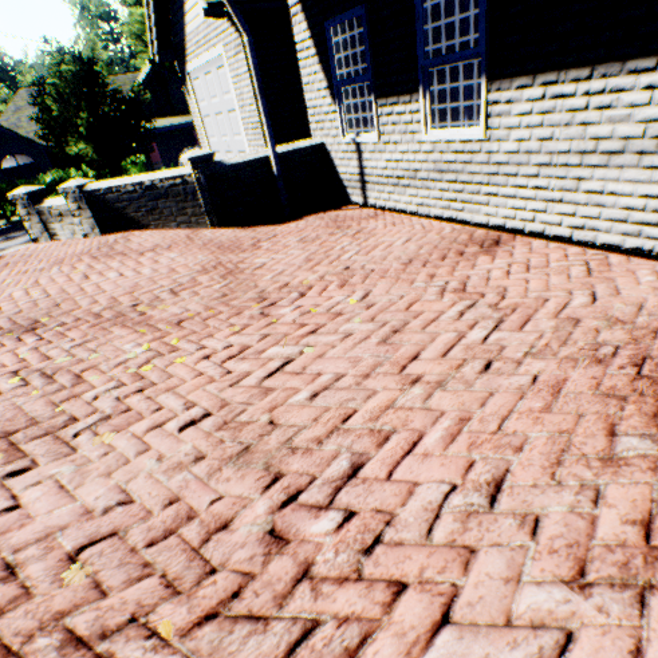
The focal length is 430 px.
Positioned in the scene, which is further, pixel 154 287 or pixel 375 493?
pixel 154 287

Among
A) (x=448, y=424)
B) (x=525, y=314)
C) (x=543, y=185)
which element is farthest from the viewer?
(x=543, y=185)

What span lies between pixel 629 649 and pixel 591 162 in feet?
13.3

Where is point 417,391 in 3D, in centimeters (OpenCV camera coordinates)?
(57, 41, 271)

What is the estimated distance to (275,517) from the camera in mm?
1999

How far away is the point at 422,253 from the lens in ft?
16.5

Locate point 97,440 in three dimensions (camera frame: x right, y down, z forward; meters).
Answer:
(-1.46, 0.71, 2.69)

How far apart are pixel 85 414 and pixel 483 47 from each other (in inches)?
198

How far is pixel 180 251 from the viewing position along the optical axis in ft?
20.8

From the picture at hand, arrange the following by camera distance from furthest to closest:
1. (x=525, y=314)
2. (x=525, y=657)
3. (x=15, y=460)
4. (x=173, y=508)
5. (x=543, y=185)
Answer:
(x=543, y=185) → (x=525, y=314) → (x=15, y=460) → (x=173, y=508) → (x=525, y=657)

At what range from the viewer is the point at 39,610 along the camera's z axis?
5.70ft

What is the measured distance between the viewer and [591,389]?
2489 mm

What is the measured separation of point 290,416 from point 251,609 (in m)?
1.20

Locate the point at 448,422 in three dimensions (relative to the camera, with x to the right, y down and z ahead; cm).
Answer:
(69, 55, 241)

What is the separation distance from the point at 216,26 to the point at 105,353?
30.5ft

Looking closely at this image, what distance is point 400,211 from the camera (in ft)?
22.2

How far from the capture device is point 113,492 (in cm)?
228

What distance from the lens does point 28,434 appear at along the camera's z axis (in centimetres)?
284

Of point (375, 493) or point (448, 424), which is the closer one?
point (375, 493)

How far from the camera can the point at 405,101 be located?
589 cm

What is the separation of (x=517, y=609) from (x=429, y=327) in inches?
87.5

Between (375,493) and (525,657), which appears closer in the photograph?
(525,657)

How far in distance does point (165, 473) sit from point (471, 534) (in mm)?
1646
